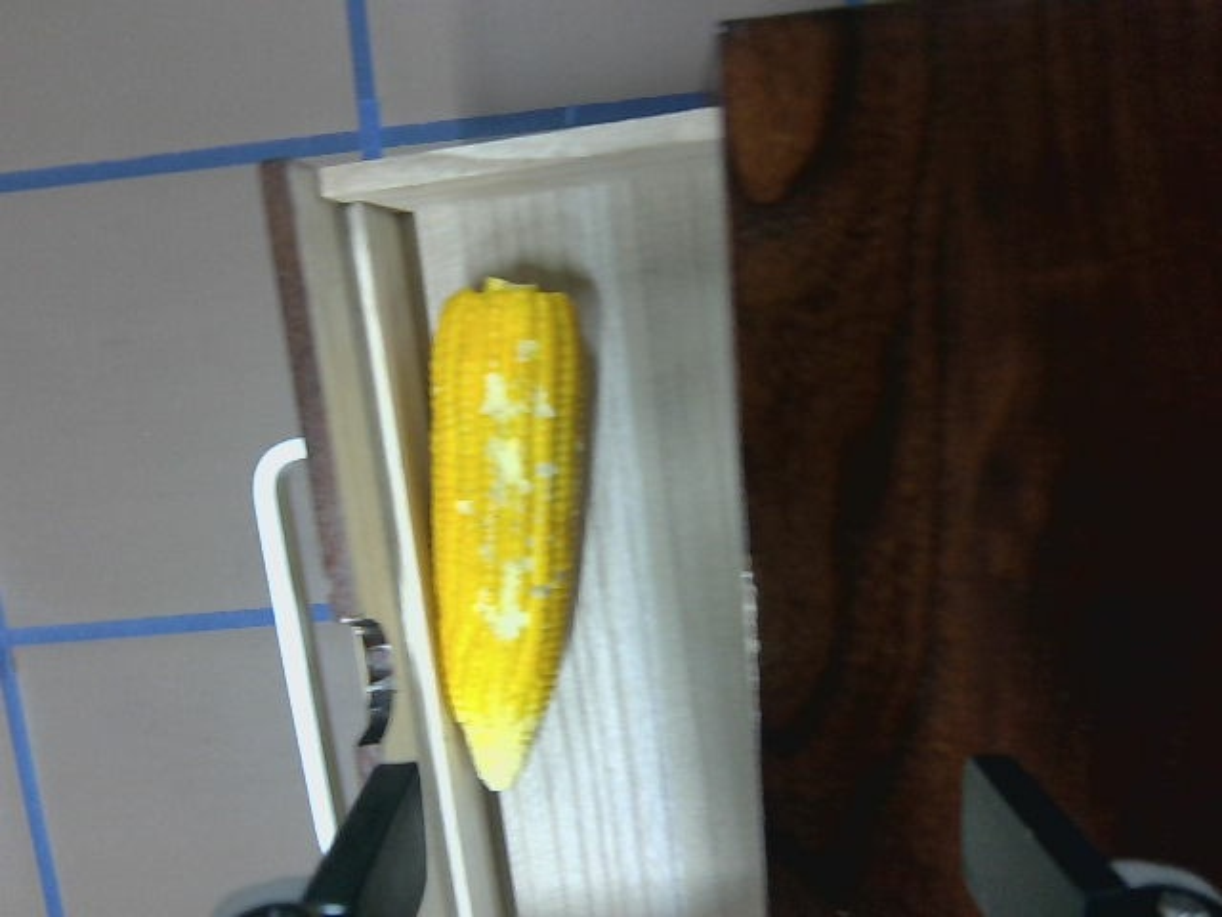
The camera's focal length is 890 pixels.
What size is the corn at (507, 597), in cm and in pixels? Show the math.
Physical size ≈ 19.0 cm
Edge pixels: (507, 283), (507, 786)
Size in the image = 786 − 283 = 503 px
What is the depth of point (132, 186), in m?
0.453
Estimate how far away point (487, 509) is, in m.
0.311
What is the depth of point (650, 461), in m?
0.360
